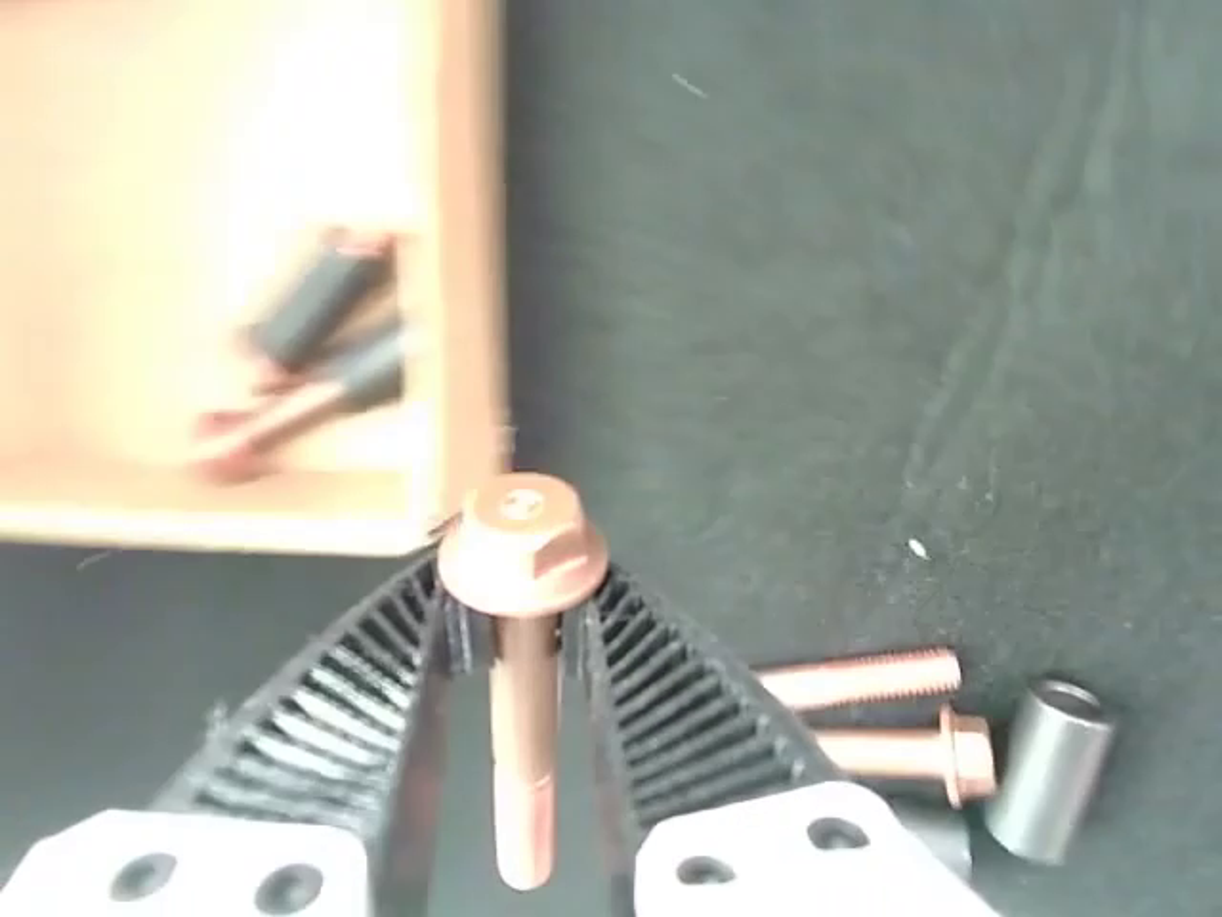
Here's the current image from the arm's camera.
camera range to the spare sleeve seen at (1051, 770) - 0.193 meters
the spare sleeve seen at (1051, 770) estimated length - 0.041 meters
